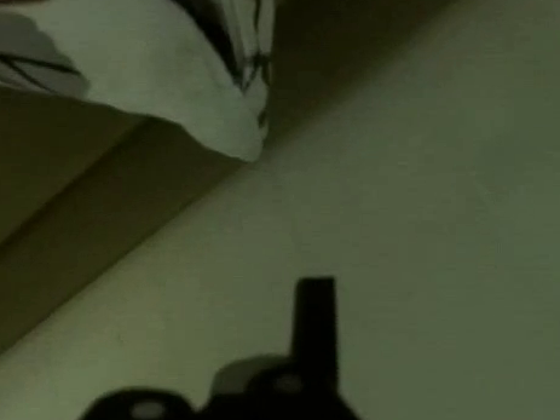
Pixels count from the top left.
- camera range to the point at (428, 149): 389 millimeters
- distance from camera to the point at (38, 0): 215 millimeters
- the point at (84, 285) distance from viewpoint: 462 millimeters
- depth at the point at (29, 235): 417 millimeters
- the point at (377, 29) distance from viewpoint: 392 millimeters
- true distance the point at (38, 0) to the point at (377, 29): 206 millimeters
